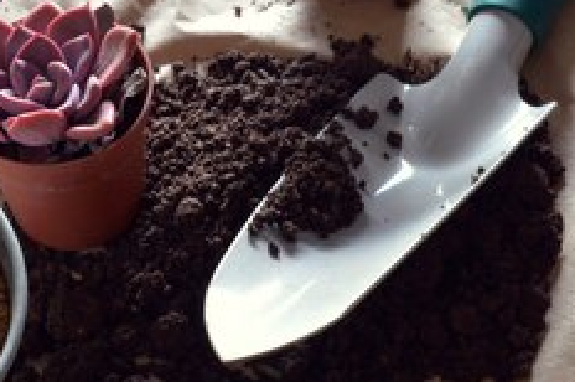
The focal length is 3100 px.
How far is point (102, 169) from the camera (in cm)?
99.8
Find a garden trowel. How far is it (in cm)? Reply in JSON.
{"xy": [482, 68], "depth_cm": 104.2}
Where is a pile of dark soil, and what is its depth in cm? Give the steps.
Pixel: (338, 370)
Opposite edges: (30, 291), (551, 276)
Span in the image = √((551 − 30)² + (291 − 276)²) = 521 px
Real span ≈ 17.0 cm
Distance = focal length × real span / span in the image = 3100 × 17.0 / 521 = 101.2 cm
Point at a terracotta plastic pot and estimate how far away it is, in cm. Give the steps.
Pixel: (78, 187)
Opposite edges: (16, 219), (147, 152)
Span in the image = √((147 − 16)² + (219 − 152)²) = 147 px
Real span ≈ 4.8 cm
Distance = focal length × real span / span in the image = 3100 × 4.8 / 147 = 101.2 cm
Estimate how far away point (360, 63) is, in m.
1.059
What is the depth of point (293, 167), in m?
1.025
